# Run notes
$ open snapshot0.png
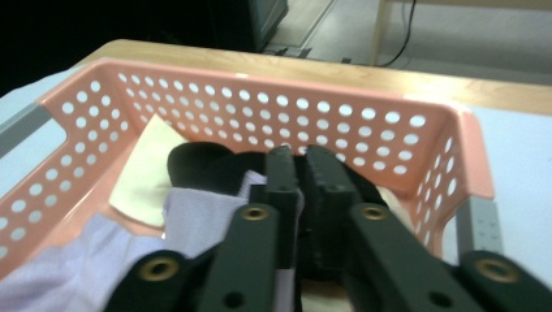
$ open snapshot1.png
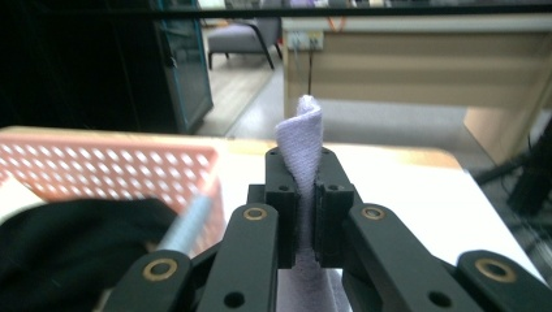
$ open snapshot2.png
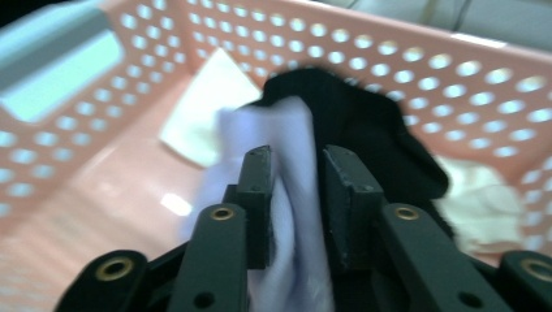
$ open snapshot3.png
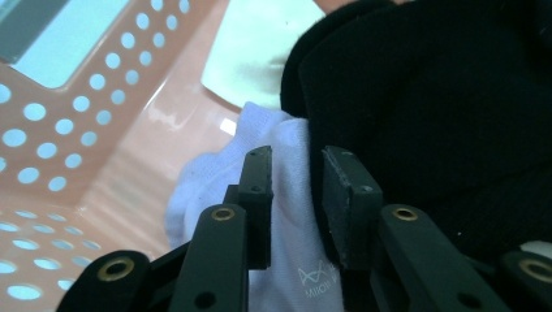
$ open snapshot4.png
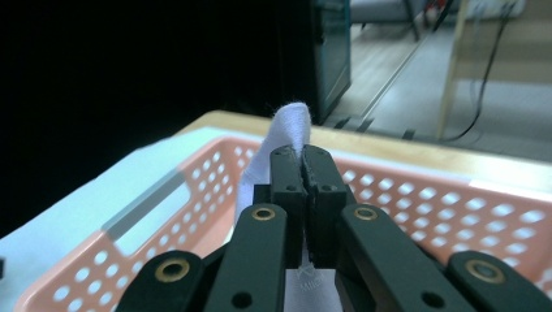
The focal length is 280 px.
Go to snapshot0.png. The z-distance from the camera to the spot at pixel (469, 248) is 11.2 centimetres.
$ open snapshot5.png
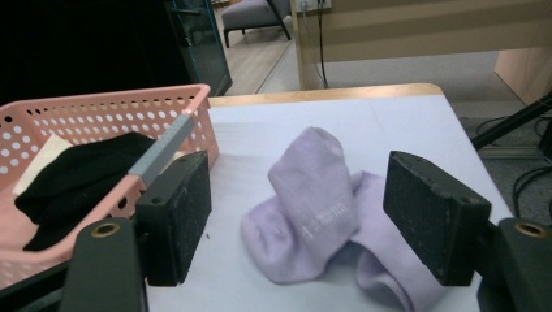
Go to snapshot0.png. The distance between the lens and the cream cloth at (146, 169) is 23.3 centimetres.
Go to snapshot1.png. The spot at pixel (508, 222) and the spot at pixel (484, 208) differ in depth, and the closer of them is the spot at pixel (484, 208).
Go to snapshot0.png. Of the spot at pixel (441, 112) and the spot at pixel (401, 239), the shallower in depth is the spot at pixel (401, 239).
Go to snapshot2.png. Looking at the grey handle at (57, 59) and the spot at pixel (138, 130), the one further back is the spot at pixel (138, 130).
